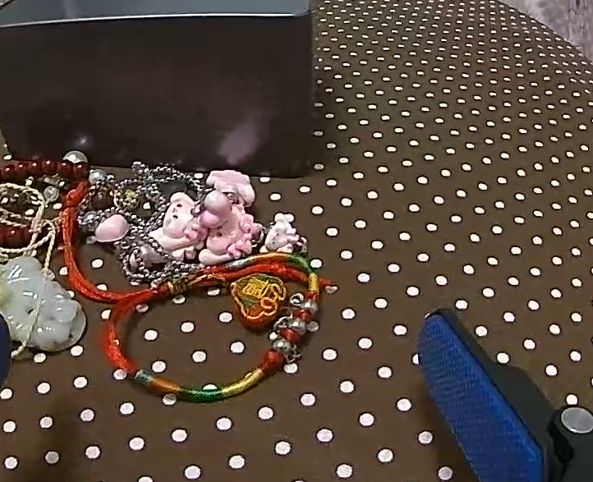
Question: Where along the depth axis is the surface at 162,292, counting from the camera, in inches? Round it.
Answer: 6

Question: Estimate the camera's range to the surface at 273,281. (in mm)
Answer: 159

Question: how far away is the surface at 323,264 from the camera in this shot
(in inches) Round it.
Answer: 7

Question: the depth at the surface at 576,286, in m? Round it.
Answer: 0.16

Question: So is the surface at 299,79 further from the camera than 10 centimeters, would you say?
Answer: Yes.

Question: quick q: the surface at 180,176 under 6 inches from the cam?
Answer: No.

